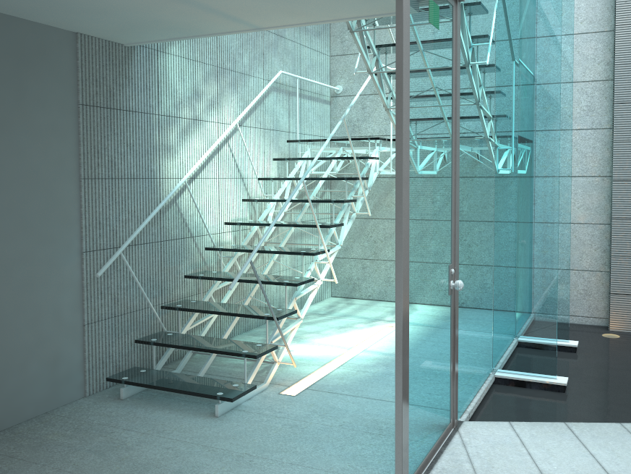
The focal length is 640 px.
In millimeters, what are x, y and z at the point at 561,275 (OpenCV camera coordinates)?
(1807, 281, 4671)

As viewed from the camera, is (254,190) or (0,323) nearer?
(0,323)

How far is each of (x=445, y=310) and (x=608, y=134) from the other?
10.7 feet

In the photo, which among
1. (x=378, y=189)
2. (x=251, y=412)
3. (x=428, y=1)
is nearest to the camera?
(x=428, y=1)

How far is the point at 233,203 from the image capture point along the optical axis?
4880 mm

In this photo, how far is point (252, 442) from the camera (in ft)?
9.81

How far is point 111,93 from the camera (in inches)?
145

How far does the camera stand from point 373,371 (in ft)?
13.3

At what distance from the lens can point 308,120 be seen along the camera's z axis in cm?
596

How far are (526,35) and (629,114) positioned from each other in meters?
1.84

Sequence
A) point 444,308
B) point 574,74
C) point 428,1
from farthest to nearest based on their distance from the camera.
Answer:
1. point 574,74
2. point 444,308
3. point 428,1

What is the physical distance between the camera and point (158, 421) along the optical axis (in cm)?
326

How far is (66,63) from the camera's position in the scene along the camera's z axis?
11.2ft

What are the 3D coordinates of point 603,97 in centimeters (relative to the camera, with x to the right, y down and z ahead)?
(243, -117, 529)

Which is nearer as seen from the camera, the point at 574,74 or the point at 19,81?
the point at 19,81

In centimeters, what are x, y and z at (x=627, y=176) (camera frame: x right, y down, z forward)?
(252, -49, 511)

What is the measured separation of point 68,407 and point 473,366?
218cm

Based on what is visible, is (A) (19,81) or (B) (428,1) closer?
(B) (428,1)

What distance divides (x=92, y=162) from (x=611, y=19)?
4.27 meters

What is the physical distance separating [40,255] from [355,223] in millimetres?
3550

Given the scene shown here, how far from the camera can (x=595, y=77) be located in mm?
5304

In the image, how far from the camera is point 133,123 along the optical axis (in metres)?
3.87

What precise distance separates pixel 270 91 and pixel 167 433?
3.10 metres
